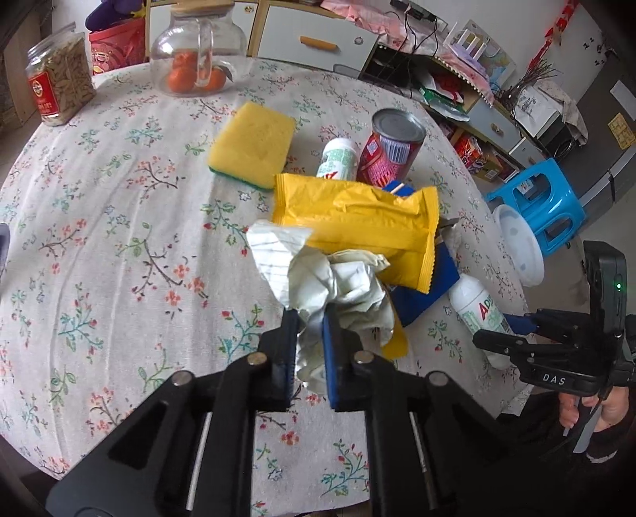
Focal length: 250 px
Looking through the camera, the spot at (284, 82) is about 12 in away.
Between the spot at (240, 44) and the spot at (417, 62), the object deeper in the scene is the spot at (417, 62).
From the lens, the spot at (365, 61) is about 25 in away.
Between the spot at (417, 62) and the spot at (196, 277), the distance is 46 in.
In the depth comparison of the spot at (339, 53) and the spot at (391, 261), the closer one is the spot at (391, 261).
